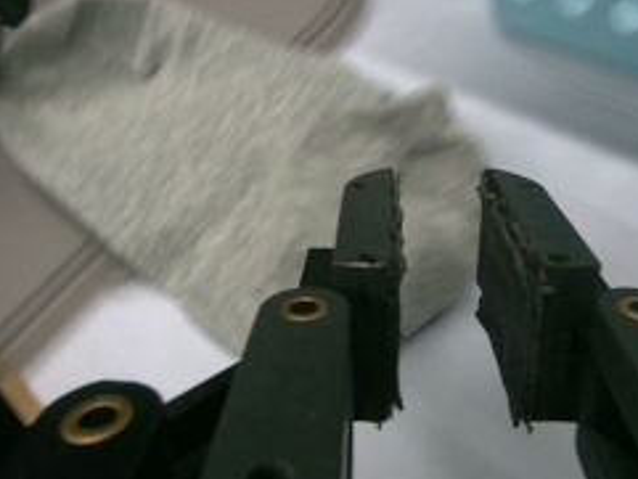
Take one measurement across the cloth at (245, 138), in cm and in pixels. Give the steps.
Actual span ≈ 7.9 cm
Edges: (188, 311), (277, 45)
Span in the image = √((277 - 188)² + (311 - 45)²) = 280 px
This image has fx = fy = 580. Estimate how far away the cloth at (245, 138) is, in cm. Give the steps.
Distance = focal length · actual span / span in the image = 580 · 7.9 / 280 = 16.4 cm
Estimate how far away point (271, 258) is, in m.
0.123
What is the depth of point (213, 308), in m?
0.131
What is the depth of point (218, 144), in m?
0.161
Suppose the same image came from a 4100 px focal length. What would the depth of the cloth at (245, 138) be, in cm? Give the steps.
Distance = focal length · actual span / span in the image = 4100 · 7.9 / 280 = 115.7 cm
